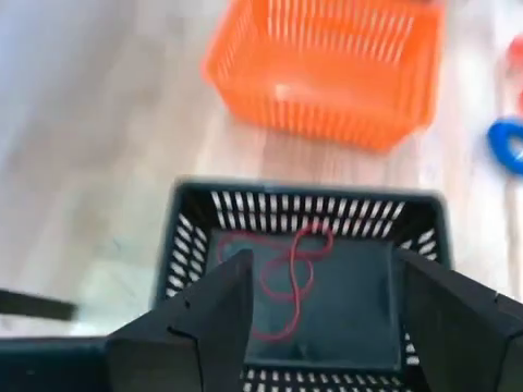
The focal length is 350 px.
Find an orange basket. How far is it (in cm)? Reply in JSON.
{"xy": [323, 65], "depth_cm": 30.6}
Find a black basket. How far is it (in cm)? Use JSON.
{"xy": [349, 353], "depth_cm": 21.8}
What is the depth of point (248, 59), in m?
0.294
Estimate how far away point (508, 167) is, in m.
0.269
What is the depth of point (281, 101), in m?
0.234
